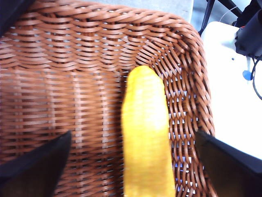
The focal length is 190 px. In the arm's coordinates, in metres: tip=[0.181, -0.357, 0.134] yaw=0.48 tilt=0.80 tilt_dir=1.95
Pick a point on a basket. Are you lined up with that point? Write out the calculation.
Basket: pixel (62, 82)
Spot straight below the gripper: (128, 149)
Gap right in the image ≈ -0.073 m
Gap up in the image ≈ 0.071 m
Image right, in the arm's axes = (cos(yaw), sin(yaw)) = (cos(0.48), sin(0.48)) = (0.887, 0.462)
Image up, in the arm's axes = (-sin(yaw), cos(yaw)) = (-0.462, 0.887)
Move = gap right * image right + gap up * image up = -0.073 * (0.887, 0.462) + 0.071 * (-0.462, 0.887) = (-0.098, 0.029) m
Target = tip + move = (0.181, -0.357) + (-0.098, 0.029) = (0.083, -0.328) m
Length of the move = sqrt((-0.098)^2 + 0.029^2) = 0.102 m
Lined up (within 0.02 m)? 0.102 >= 0.02, so no
